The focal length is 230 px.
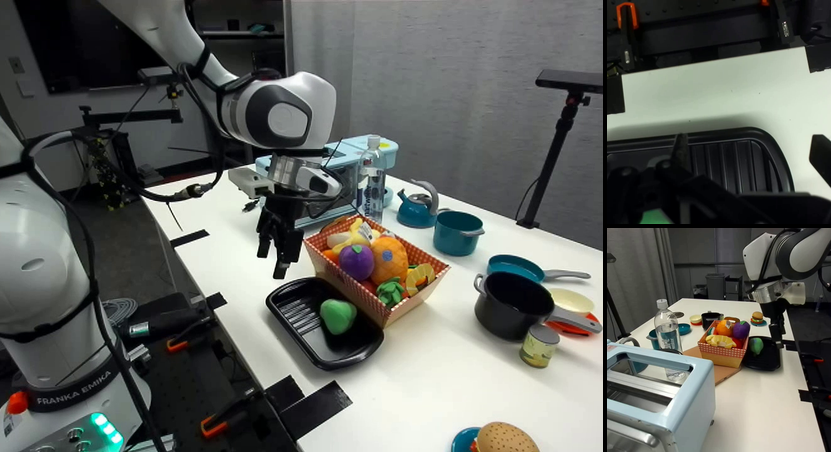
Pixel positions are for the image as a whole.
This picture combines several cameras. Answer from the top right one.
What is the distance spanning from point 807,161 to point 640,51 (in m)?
0.280

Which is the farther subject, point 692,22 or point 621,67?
point 621,67

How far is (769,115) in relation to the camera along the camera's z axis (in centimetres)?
29.2

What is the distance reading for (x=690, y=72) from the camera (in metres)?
0.297

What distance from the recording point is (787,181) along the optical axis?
25.6 centimetres

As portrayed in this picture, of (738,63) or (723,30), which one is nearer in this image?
(738,63)

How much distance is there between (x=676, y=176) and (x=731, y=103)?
198 mm

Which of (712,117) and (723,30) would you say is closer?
(712,117)

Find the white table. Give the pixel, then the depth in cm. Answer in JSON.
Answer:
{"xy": [702, 93], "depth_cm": 29.5}

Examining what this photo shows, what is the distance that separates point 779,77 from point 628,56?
0.201 meters

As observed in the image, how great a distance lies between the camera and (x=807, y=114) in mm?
291

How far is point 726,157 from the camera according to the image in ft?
0.949

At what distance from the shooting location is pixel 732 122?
0.960 ft

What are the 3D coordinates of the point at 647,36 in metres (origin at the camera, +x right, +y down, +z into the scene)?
(-0.109, -0.115, 0.343)

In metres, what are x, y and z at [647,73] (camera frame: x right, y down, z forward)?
(-0.095, -0.052, 0.298)

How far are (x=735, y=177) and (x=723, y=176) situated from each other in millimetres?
14

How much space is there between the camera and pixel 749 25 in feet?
1.116

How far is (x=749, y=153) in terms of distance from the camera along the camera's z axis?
28.8 centimetres
